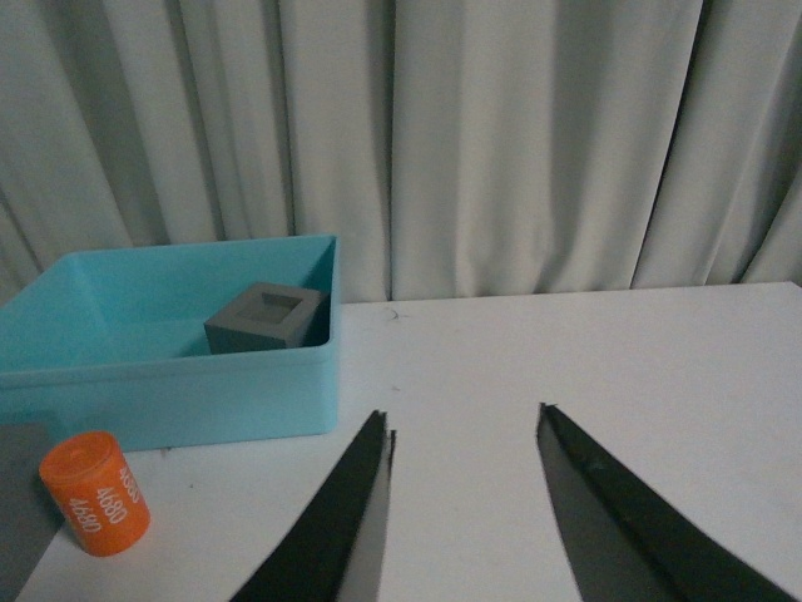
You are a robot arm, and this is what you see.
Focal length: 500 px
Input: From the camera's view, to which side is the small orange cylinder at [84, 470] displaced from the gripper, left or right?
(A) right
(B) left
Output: B
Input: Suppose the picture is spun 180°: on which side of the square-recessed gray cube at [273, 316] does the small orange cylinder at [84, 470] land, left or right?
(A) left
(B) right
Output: B
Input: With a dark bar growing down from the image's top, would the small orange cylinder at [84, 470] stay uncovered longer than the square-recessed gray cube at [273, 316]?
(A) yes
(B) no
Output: A
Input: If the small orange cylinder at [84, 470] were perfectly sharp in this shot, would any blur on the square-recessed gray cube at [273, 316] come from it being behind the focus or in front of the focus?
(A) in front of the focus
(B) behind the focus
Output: B
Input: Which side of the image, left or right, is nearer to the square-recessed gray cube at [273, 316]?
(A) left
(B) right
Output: A
